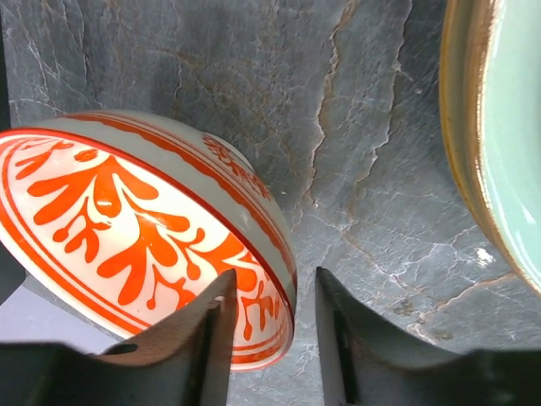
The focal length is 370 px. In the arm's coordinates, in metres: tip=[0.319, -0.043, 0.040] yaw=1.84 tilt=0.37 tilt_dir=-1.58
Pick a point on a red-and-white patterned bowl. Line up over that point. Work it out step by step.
Red-and-white patterned bowl: at (125, 207)
Where the gripper would land: (276, 274)
Error right in the image ≈ -0.073 m
Error up in the image ≈ 0.011 m
Image right, in the arm's axes = (cos(yaw), sin(yaw)) = (cos(1.84), sin(1.84)) = (-0.266, 0.964)
Image up, in the arm's axes = (-sin(yaw), cos(yaw)) = (-0.964, -0.266)
Move = error right * image right + error up * image up = -0.073 * (-0.266, 0.964) + 0.011 * (-0.964, -0.266) = (0.009, -0.073) m
Goal = tip + move = (0.319, -0.043) + (0.009, -0.073) = (0.328, -0.116) m
Length of the move = sqrt(0.009^2 + (-0.073)^2) = 0.074 m
Lined up before the move (within 0.02 m)? 0.074 >= 0.02, so no
